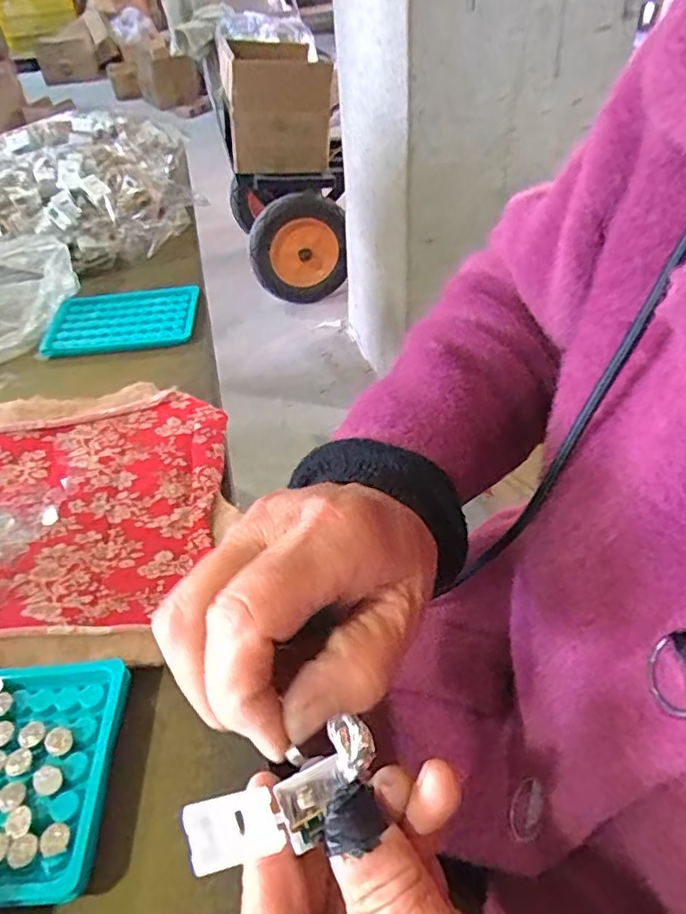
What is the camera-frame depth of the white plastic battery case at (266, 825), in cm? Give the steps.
Edges: (185, 836), (340, 782)
Actual size across the view ≈ 5.1 cm
Size in the image = √((340 − 185)² + (836 − 782)²) = 164 px
Focal length ≈ 600 px
Distance from the camera = focal length × actual size / size in the image = 600 × 5.1 / 164 = 18.7 cm
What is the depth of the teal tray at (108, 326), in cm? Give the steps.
Edges: (46, 330), (197, 314)
Actual size across the view ≈ 14.0 cm
Size in the image = √((197 − 46)² + (330 − 314)²) = 152 px
Distance from the camera = focal length × actual size / size in the image = 600 × 14.0 / 152 = 55.3 cm
